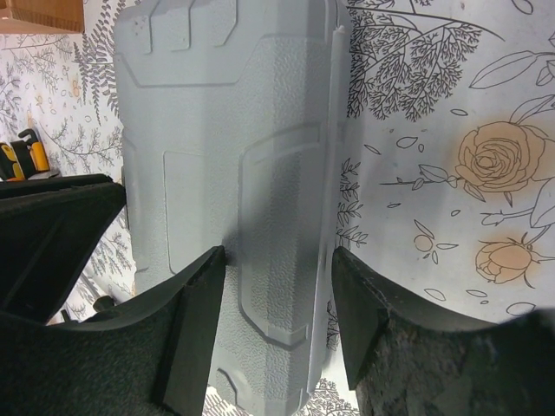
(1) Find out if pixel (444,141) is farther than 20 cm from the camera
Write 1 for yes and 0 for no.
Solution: 0
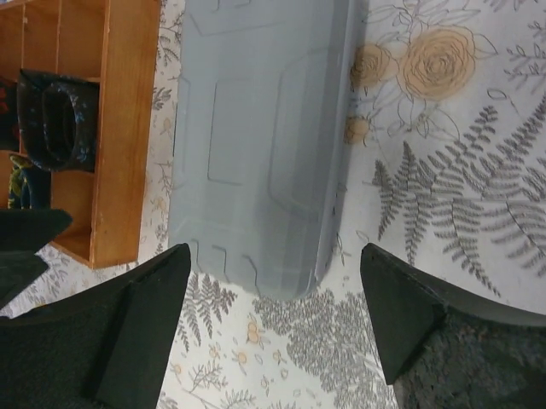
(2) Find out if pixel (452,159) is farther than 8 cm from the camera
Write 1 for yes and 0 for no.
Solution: 1
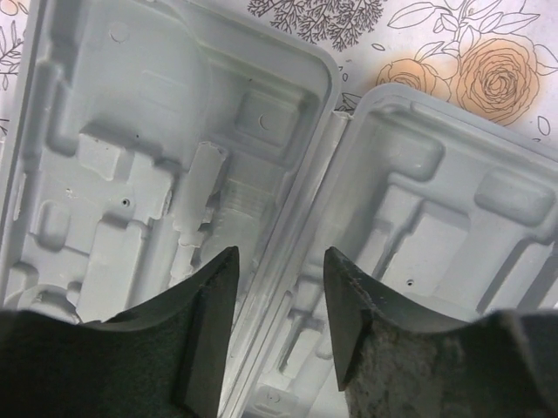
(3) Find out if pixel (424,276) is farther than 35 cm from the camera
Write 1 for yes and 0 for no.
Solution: 0
